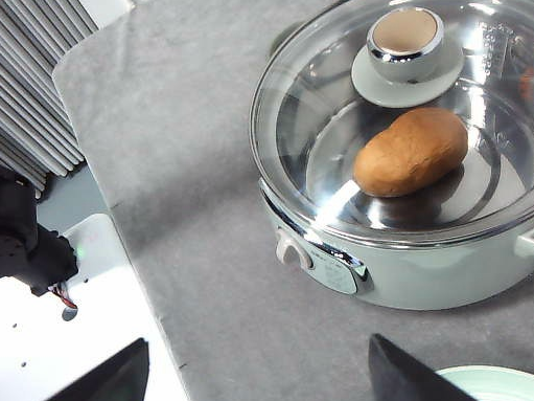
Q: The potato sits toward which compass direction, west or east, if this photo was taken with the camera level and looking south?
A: west
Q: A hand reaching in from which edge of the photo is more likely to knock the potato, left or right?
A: right
